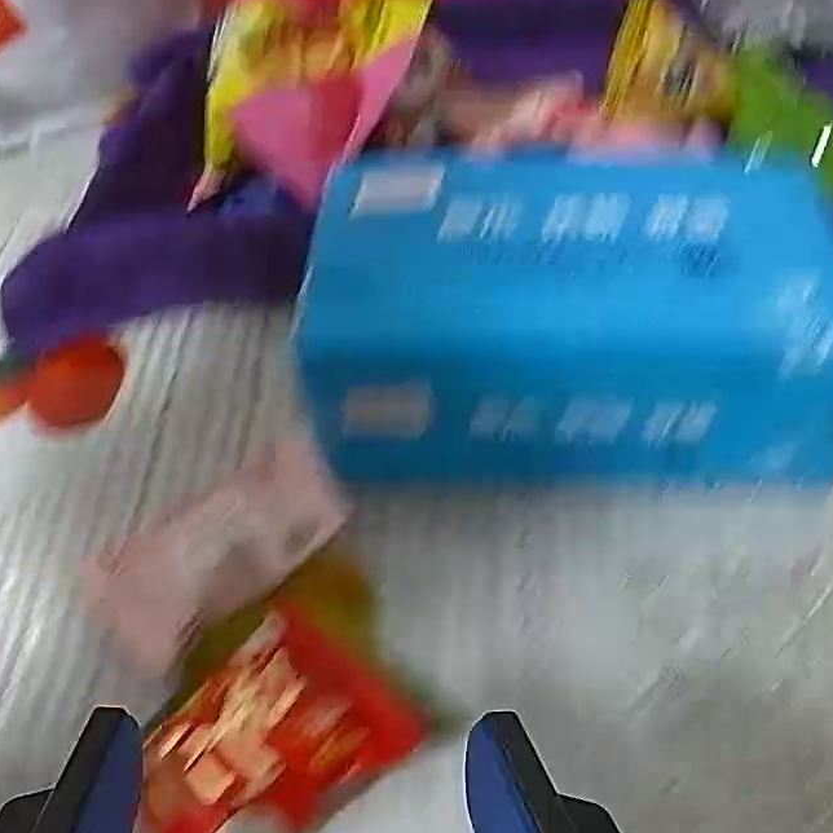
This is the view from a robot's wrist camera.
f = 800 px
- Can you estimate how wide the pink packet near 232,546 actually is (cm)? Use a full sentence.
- A grasp on the pink packet near 232,546 requires a jaw opening of about 3.3 cm.
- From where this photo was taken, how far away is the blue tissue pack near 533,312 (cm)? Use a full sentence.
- From where the picture was taken, the blue tissue pack near 533,312 is about 18.5 cm away.
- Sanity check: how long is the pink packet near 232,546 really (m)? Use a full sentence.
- Judging from the image, the pink packet near 232,546 is about 0.075 m long.
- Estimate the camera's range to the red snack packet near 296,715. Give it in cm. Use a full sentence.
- From the viewpoint of this photo, the red snack packet near 296,715 is 18.1 cm away.
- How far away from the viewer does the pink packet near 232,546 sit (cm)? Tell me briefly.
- The pink packet near 232,546 sits 21.0 cm from the camera.
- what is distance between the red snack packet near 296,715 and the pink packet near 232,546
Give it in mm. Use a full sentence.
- The direct distance between the red snack packet near 296,715 and the pink packet near 232,546 works out to 51 mm.
